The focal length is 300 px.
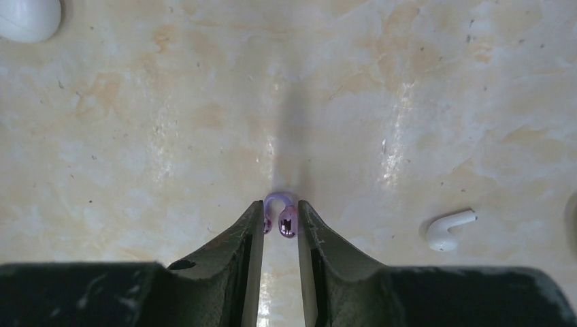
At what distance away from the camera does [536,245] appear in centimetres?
17.3

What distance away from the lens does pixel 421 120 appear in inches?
6.25

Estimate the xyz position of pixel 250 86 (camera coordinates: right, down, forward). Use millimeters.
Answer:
(-21, -44, 163)

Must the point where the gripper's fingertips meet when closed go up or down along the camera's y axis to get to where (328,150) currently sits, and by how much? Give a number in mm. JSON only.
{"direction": "up", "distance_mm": 29}

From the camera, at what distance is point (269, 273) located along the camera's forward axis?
7.85 inches

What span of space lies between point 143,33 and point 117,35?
1.6 cm

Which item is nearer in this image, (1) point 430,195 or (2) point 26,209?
(1) point 430,195

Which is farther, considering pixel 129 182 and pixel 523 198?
pixel 129 182

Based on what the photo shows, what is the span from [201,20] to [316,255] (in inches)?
5.37

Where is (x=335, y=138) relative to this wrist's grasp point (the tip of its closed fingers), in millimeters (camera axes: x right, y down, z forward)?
(30, -36, 18)

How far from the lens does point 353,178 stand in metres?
0.17

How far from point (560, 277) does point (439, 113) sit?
130 millimetres

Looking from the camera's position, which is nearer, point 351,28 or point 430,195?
point 351,28

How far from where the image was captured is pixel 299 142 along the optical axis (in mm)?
170

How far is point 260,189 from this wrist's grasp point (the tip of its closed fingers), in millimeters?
35

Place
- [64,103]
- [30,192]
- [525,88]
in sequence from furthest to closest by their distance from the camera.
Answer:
[30,192] → [64,103] → [525,88]

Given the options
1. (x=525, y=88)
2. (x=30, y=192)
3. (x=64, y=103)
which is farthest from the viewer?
(x=30, y=192)

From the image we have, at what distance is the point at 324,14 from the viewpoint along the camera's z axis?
14.8 cm

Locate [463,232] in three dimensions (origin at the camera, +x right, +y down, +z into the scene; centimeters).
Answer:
(10.5, 4.0, 17.5)

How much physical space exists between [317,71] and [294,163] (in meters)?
0.05

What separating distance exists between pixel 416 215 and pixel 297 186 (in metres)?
0.07

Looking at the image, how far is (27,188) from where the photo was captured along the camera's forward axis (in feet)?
0.65

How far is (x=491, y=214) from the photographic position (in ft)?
0.56

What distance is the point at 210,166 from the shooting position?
0.18 meters

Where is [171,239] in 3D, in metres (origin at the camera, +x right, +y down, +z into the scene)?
(-0.080, 0.050, 0.199)

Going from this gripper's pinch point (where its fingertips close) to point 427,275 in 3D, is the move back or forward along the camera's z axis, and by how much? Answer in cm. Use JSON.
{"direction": "back", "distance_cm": 11.6}

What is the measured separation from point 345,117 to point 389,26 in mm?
50
